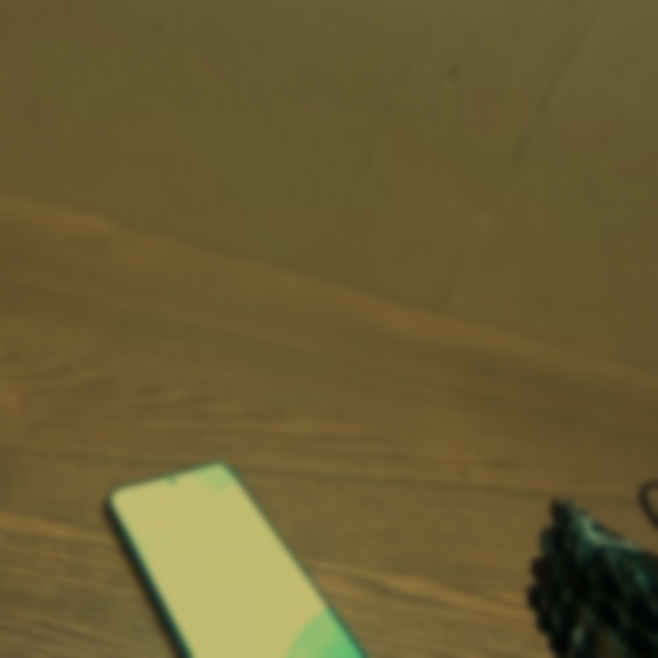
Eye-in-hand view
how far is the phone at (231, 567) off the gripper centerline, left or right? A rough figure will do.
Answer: Left: 17 millimeters.
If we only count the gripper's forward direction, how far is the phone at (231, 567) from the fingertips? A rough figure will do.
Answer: 137 millimeters.
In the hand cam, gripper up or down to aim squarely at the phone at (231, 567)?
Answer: Down.
